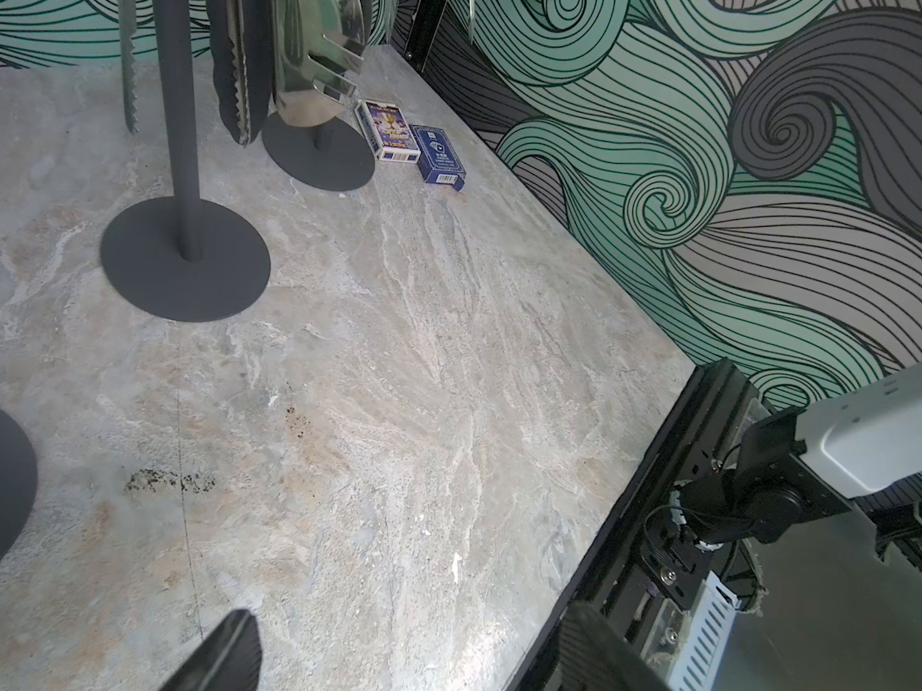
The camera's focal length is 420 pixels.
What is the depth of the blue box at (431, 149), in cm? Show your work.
Physical size: about 10.3 cm
Endpoints: (419, 125), (449, 185)
Apparent size = sqrt((449 - 419)^2 + (185 - 125)^2) = 67 px
Depth = focal length * physical size / apparent size = 420 * 10.3 / 67 = 64.6 cm
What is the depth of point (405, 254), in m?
0.509
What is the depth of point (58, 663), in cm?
24.4
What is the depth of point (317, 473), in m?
0.349
